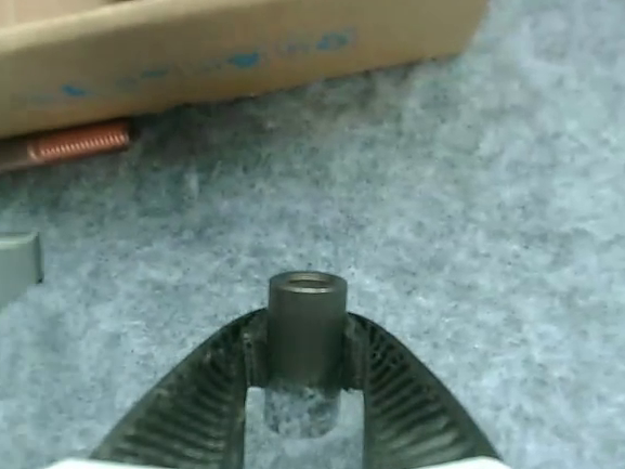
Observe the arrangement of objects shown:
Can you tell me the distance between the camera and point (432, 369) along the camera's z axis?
0.14m

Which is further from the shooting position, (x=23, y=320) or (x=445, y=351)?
(x=23, y=320)

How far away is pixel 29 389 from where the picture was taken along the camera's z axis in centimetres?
15.6

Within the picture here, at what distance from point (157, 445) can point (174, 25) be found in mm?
81

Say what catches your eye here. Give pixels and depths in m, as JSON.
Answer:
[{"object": "dark sleeve", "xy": [307, 302], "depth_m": 0.108}]

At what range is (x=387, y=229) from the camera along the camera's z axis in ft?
0.46

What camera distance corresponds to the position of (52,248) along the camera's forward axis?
157mm

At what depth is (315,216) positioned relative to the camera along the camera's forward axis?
0.471ft

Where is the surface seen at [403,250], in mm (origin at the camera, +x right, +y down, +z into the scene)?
(26, 5, 139)

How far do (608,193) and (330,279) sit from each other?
8.1 cm

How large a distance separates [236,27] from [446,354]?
0.328 feet

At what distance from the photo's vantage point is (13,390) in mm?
156

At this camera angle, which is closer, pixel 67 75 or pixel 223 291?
pixel 67 75

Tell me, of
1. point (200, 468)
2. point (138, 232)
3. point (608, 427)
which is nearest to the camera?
point (200, 468)

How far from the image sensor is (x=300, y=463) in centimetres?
14.1

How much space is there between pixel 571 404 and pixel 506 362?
2.0 cm

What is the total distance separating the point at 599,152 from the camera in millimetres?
131

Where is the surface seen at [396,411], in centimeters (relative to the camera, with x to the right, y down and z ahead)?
(1.6, 3.3, 9.1)
